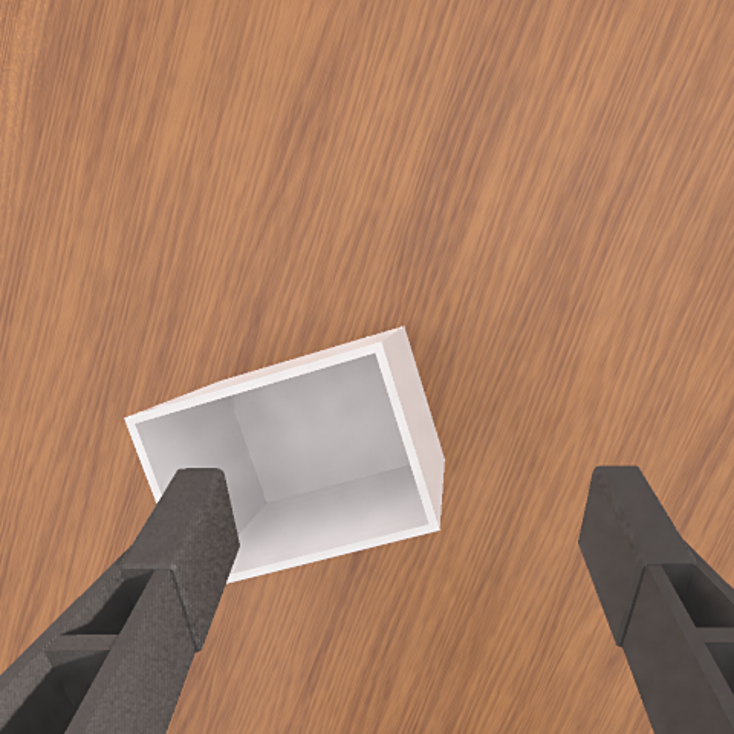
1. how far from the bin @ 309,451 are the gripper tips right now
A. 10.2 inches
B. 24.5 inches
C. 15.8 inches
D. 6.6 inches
D. 6.6 inches
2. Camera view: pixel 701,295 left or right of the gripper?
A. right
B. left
A. right
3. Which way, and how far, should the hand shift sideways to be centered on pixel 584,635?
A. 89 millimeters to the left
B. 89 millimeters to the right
B. 89 millimeters to the right
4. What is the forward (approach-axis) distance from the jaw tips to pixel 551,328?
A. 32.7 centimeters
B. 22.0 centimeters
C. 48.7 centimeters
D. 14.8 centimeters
D. 14.8 centimeters
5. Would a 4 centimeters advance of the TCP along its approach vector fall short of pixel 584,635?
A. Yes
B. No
A. Yes
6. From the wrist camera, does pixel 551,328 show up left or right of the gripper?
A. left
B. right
B. right
